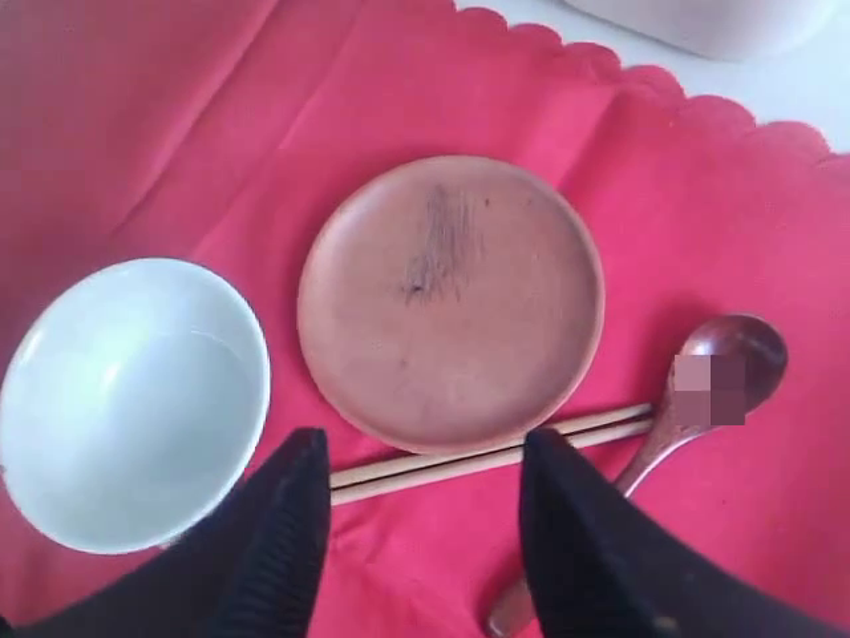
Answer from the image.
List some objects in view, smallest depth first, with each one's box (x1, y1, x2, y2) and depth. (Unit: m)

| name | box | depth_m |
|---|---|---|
| brown wooden spoon | [486, 315, 788, 638] | 0.289 |
| wooden chopstick | [331, 404, 652, 505] | 0.307 |
| pink plate | [298, 156, 604, 453] | 0.323 |
| white bowl | [0, 259, 270, 554] | 0.334 |
| red tablecloth | [0, 0, 850, 638] | 0.383 |

